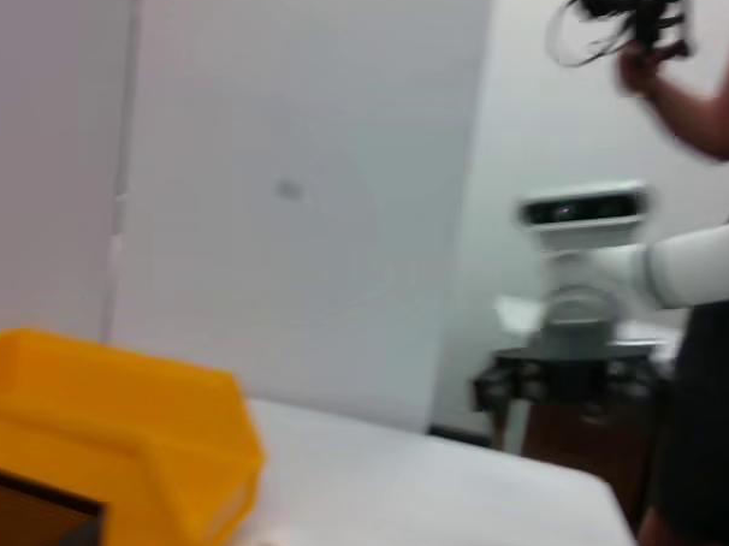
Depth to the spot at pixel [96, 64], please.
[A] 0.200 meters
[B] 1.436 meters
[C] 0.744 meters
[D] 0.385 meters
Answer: C
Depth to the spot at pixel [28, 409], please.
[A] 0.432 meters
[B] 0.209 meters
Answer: A
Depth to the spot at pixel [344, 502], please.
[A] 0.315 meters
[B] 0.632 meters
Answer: B
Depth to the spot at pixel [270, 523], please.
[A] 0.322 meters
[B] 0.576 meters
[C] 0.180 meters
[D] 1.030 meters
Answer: B
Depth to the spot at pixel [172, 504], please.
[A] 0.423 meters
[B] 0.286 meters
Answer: A
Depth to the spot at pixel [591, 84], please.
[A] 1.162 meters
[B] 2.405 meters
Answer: B
